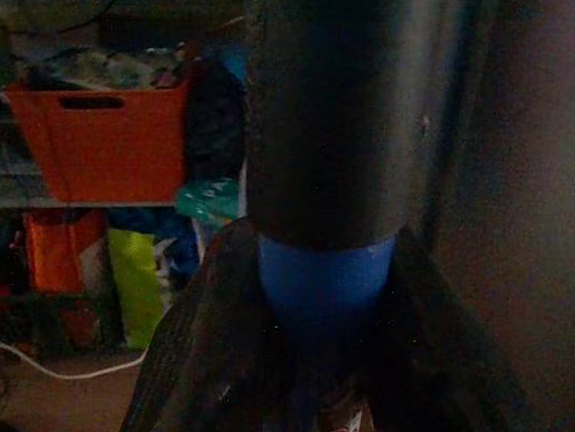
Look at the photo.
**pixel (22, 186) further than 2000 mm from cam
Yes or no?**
no

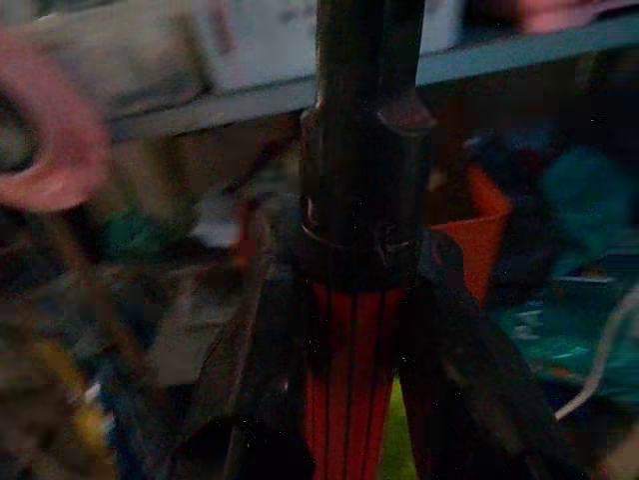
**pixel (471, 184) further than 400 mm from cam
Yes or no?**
yes

